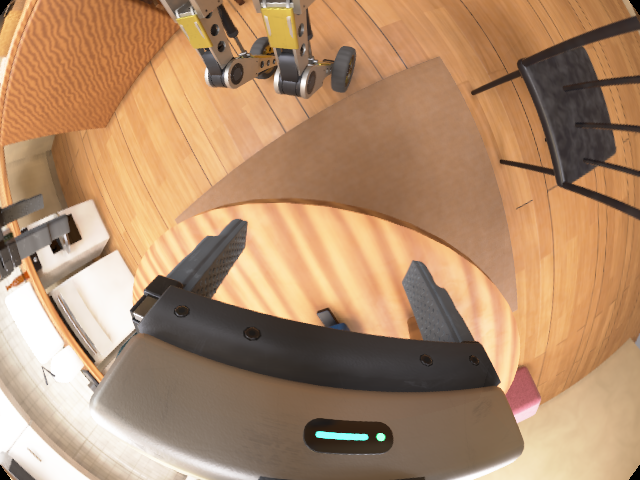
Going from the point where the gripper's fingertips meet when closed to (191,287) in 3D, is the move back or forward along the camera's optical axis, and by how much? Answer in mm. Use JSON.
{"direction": "back", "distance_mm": 72}

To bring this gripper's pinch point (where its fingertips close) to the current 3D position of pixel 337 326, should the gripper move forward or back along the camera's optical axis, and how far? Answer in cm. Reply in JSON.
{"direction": "forward", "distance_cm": 22.7}

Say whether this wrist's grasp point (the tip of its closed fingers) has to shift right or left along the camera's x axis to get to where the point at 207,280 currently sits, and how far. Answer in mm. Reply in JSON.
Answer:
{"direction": "left", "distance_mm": 55}

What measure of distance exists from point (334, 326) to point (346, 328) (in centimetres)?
2.2

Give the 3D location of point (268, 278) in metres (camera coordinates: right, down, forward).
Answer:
(-0.088, 0.066, 0.394)

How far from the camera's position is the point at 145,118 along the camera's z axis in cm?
110.7

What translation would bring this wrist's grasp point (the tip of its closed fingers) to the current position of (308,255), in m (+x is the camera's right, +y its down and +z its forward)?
(-0.024, 0.015, 0.210)

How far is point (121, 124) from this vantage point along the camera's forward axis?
1.149 m

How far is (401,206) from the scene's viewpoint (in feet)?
3.455

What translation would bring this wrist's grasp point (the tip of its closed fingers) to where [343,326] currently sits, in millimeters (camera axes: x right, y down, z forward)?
(33, 135, 222)

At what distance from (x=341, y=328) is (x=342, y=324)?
0.010 metres

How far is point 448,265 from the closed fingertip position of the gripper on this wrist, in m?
0.261

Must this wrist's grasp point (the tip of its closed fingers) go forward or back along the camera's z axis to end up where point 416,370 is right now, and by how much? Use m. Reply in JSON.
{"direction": "back", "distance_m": 0.097}

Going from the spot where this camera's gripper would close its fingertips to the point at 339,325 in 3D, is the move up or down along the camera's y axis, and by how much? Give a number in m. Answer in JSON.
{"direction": "down", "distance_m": 0.135}

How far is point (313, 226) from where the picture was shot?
0.343 meters

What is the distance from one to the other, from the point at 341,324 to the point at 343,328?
0.011m

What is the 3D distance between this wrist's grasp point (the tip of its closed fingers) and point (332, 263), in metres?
0.210

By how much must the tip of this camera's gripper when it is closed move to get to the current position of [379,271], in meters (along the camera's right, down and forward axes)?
(0.085, 0.039, 0.199)

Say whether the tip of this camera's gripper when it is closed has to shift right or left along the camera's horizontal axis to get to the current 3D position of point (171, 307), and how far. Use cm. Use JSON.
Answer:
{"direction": "left", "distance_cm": 4.7}

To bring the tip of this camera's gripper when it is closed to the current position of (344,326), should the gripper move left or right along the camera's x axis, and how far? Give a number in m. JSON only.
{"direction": "right", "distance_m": 0.035}
